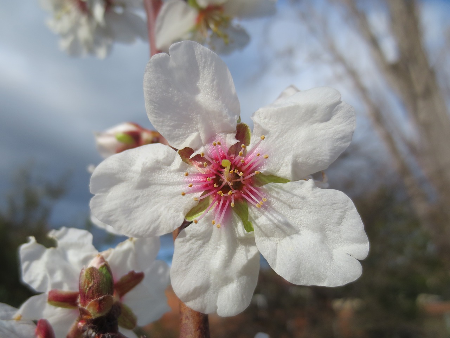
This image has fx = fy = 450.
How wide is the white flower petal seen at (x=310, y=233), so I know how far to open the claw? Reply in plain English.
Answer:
15 millimetres, roughly.
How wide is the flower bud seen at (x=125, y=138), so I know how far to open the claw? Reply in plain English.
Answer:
5 millimetres, roughly.
